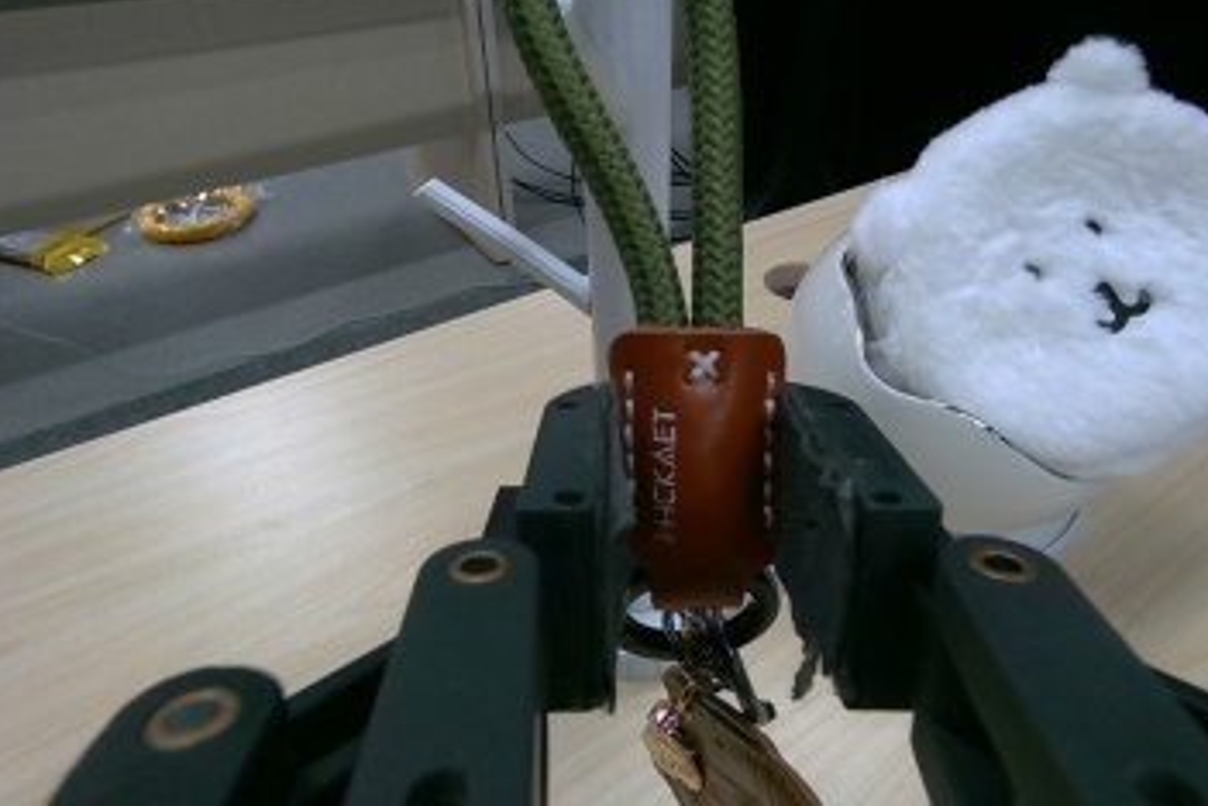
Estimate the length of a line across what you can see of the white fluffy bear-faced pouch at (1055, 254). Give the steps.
True span ~ 12.4 cm
Endpoints: (953, 128), (1201, 433)
Apparent span = sqrt((1201 - 953)**2 + (433 - 128)**2) = 393 px
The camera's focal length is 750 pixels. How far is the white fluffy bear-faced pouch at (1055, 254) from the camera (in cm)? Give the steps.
Depth = focal length * true span / apparent span = 750 * 12.4 / 393 = 23.7 cm
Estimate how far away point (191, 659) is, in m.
0.263
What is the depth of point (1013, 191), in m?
0.247
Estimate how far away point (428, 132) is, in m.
1.507
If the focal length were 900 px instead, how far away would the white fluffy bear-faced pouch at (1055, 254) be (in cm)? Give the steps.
Depth = focal length * true span / apparent span = 900 * 12.4 / 393 = 28.4 cm
